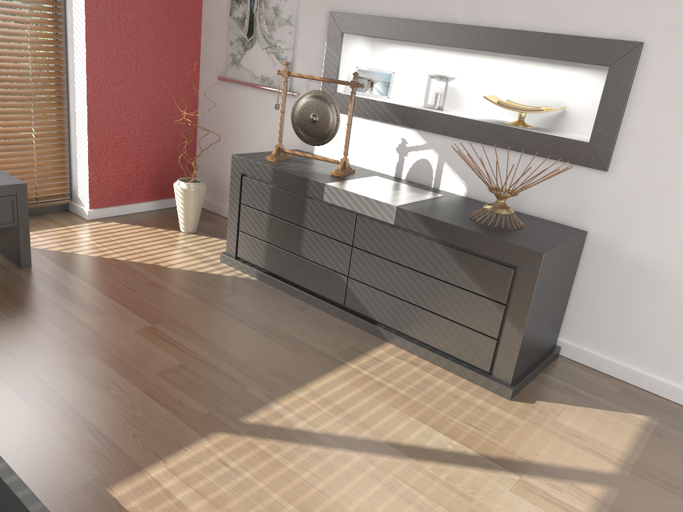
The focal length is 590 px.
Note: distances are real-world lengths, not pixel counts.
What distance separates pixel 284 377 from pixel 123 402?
584mm

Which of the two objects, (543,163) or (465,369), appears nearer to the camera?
(465,369)

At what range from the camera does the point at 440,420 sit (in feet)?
6.98

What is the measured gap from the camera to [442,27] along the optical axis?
9.16 ft

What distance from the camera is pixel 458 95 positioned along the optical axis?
3.10 meters

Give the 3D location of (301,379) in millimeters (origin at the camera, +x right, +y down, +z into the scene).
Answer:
(-152, 474, 2266)

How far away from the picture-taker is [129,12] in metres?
3.47

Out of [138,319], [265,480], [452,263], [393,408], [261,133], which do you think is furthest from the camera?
[261,133]

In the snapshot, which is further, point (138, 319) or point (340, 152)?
point (340, 152)

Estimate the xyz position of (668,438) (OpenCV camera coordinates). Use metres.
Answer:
(1.22, 0.68, 2.20)

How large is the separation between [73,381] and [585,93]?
2.45 metres

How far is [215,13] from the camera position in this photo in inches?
148

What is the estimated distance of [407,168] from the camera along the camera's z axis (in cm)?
308

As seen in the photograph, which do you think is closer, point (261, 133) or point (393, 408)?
point (393, 408)

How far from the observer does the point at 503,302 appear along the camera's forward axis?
2268 millimetres

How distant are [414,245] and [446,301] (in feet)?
0.88

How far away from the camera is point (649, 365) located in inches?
98.9

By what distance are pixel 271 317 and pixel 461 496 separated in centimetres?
126

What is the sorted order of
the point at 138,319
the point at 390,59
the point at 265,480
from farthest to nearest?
the point at 390,59
the point at 138,319
the point at 265,480

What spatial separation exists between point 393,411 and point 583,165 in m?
1.32

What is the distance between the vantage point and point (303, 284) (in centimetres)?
294

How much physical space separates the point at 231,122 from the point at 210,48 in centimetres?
50

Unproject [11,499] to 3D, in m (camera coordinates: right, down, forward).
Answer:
(-0.73, 0.54, 1.32)
